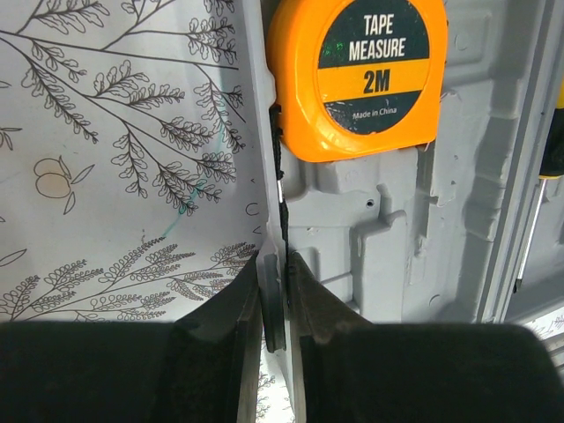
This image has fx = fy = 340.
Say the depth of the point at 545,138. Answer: 15.2 centimeters
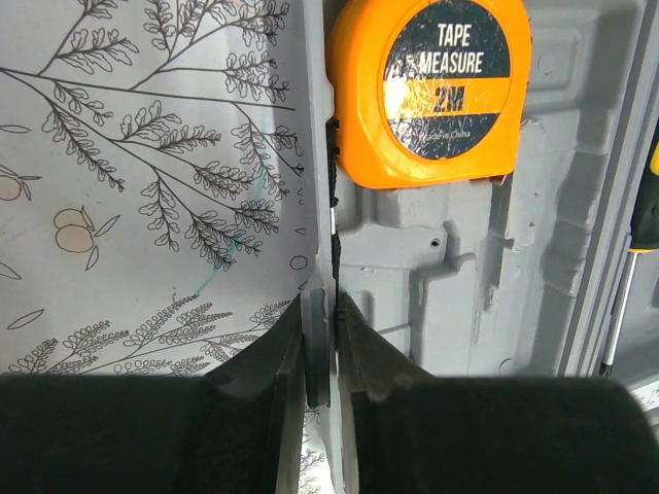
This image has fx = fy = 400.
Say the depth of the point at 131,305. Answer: 12.8 centimeters
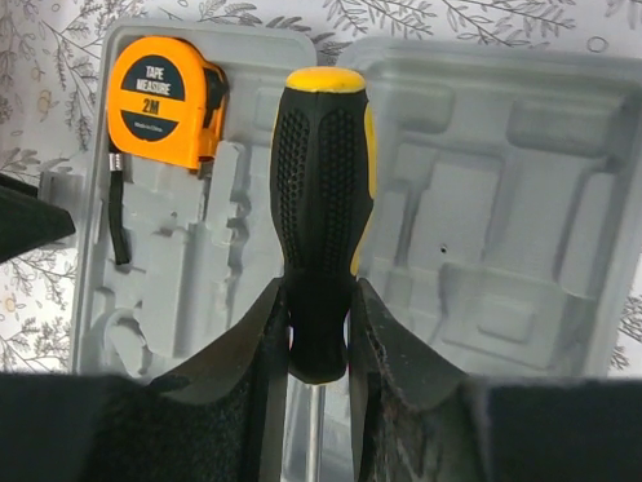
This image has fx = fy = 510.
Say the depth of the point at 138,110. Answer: 24.0 centimeters
